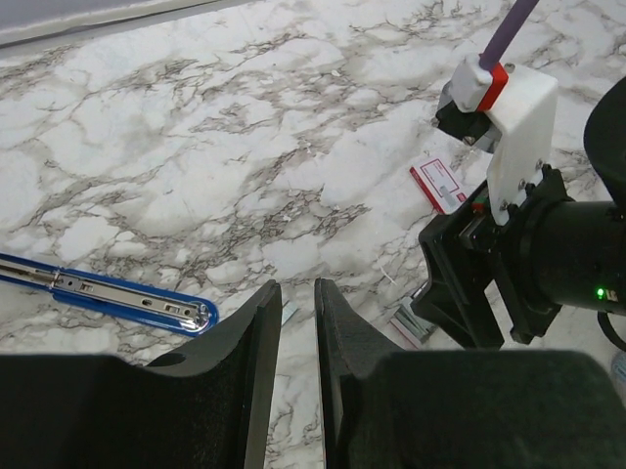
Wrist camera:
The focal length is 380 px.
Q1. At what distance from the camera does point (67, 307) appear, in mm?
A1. Roughly 356 mm.

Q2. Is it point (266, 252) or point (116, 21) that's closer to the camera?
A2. Point (266, 252) sits closer.

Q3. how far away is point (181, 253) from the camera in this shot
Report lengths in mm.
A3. Around 383 mm.

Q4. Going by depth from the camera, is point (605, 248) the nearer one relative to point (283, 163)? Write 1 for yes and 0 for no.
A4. 1

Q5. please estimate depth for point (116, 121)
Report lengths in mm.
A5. I'd estimate 425 mm.

